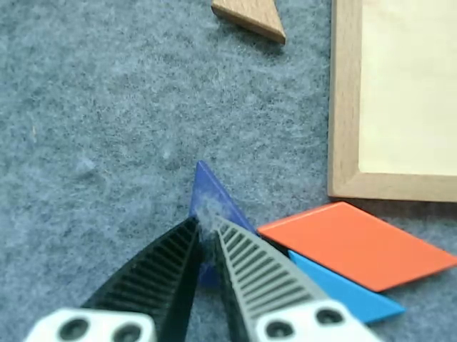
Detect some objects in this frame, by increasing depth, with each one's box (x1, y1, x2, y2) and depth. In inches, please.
light blue triangle: [288, 250, 405, 323]; 4.6 in
orange parallelogram tile: [258, 202, 457, 291]; 4.7 in
light blue triangle: [189, 160, 256, 287]; 5.0 in
wooden tray: [328, 0, 457, 202]; 5.0 in

